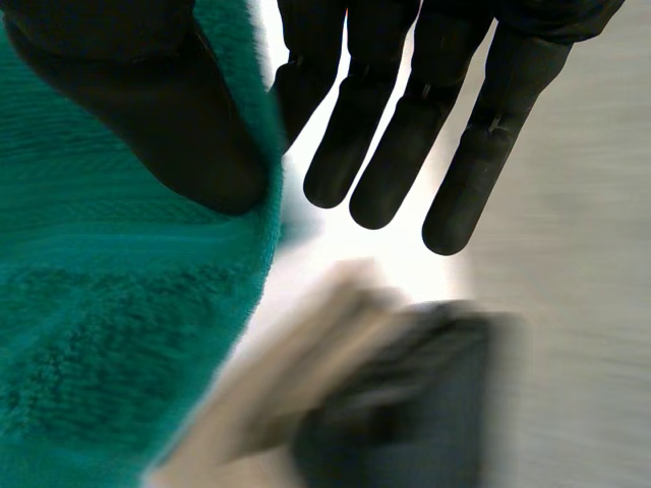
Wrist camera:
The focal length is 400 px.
Which is the more faraway one, point x=514, y=464 or point x=269, y=296? point x=514, y=464
Along the viewing direction, how far away is point x=360, y=267? (in cm) 43.9
Point x=589, y=334 vs point x=308, y=397, which is nearer the lens? point x=308, y=397
Give the depth of point x=323, y=392 relative to the camera. (in cm) 28.9
How far is point x=323, y=392 from point x=514, y=464? (in cm) 54.2
How far is point x=358, y=81 from me, looking through this camera? (in cm) 12.9
